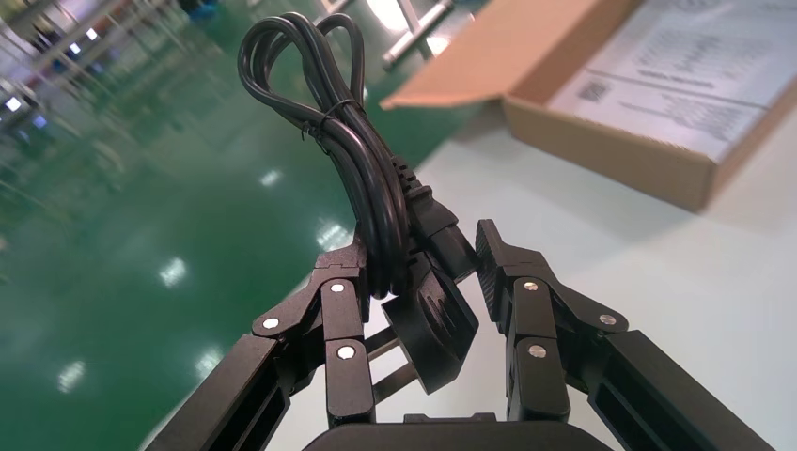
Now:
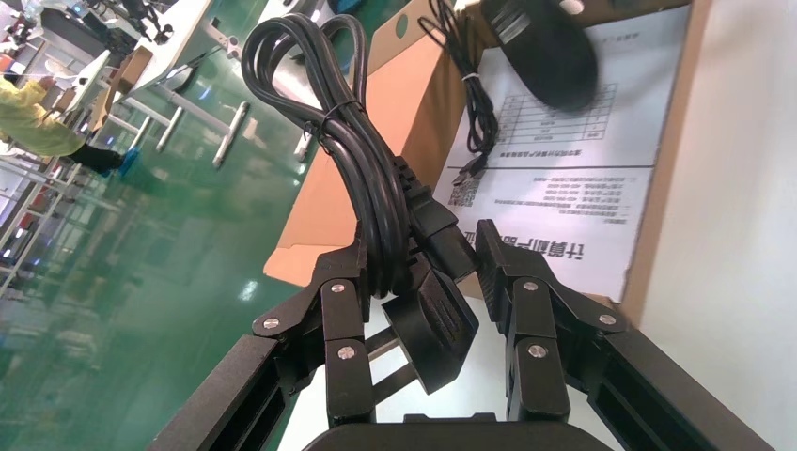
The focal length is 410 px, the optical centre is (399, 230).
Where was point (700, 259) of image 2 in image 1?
[779, 175]
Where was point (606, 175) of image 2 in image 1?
[727, 106]
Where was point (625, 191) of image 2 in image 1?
[738, 120]
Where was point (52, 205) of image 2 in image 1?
[129, 19]
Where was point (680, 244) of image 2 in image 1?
[767, 163]
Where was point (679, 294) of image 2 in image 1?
[750, 192]
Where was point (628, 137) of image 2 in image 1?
[760, 83]
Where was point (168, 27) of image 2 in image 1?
out of view
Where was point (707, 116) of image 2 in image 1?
out of view
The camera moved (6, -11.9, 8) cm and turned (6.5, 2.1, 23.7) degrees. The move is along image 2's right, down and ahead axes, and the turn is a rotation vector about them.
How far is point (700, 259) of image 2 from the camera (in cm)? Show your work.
In image 1: (779, 175)
Lens distortion: small
Without the rotation = (779, 175) rotated by (-6.5, -2.1, -23.7) degrees = (701, 85)
Disparity in y = 85 - 259 = -174 px
Pixels from centre = 85 - 230 = -145 px
Depth = (focal length × move down - pixels from centre × move ahead) / disparity = (410 × (-11.9) - (-145) × 8) / (-174) = (-4879 - (-1160)) / (-174) = -3719 / (-174) = 21.4 cm
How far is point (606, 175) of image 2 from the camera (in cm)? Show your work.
In image 1: (727, 106)
Lens distortion: small
Without the rotation = (727, 106) rotated by (-6.5, -2.1, -23.7) degrees = (628, 47)
Disparity in y = 47 - 175 = -128 px
Pixels from centre = 47 - 230 = -183 px
Depth = (focal length × move down - pixels from centre × move ahead) / disparity = (410 × (-11.9) - (-183) × 8) / (-128) = (-4879 - (-1464)) / (-128) = -3415 / (-128) = 26.7 cm
